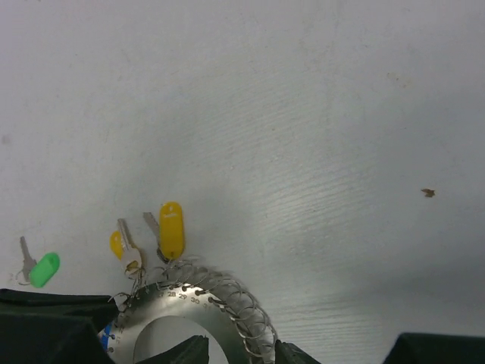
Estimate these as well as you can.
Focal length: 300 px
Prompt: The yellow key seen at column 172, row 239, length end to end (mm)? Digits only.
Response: 46

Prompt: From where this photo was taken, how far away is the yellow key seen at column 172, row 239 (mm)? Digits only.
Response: 243

